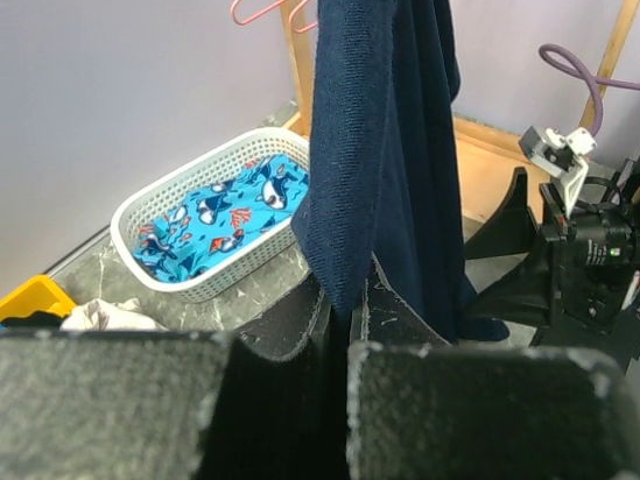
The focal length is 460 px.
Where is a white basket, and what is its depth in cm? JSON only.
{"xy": [222, 164], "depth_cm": 85.8}
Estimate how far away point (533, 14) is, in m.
0.816
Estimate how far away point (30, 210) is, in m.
0.721
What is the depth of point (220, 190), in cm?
83.5
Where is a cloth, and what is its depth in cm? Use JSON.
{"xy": [218, 218], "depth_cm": 78.2}
